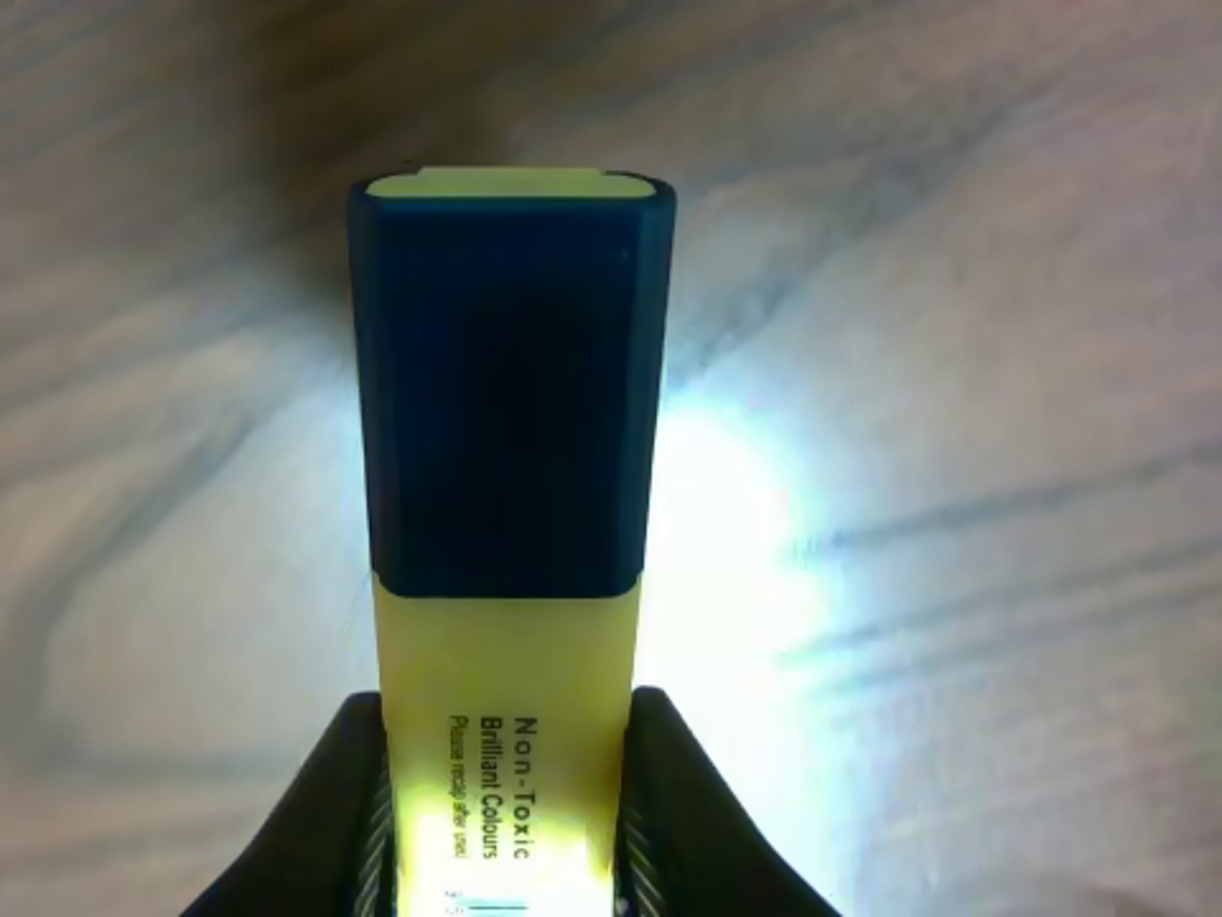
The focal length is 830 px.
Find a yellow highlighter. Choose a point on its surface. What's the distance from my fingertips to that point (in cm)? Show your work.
Where the fingertips would meet: pixel (494, 758), depth ≈ 9.5 cm
Yellow highlighter: pixel (507, 255), depth ≈ 6.1 cm
Ahead = object depth − fingertip depth = 6.1 − 9.5 = -3.4 cm
Right of the fingertips ≈ 0.1 cm
Down from the fingertips ≈ -5.0 cm
Straight-line distance = √(ahead² + right² + down²) = √((-3.4)² + 0.1² + (-5.0)²) = 6.0 cm
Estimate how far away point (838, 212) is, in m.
0.115
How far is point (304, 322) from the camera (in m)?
0.125
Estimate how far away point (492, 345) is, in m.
0.064
